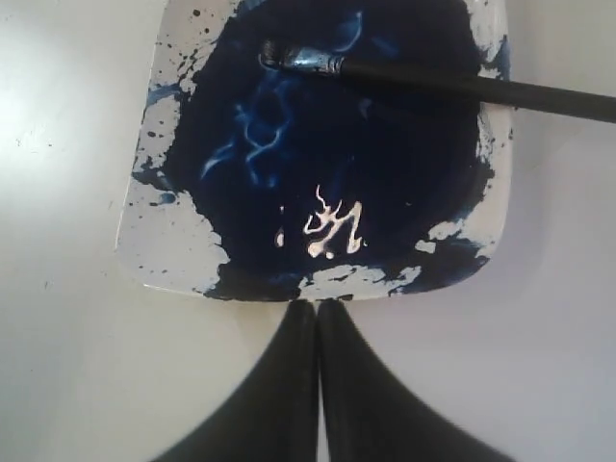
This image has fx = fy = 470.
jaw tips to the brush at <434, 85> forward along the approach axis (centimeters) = 16.6
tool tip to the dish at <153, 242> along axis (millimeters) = 187
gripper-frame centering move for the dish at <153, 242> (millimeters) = 101 to the left, then 56 down
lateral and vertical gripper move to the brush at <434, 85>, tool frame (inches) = 2.8 to the right, then 1.8 up
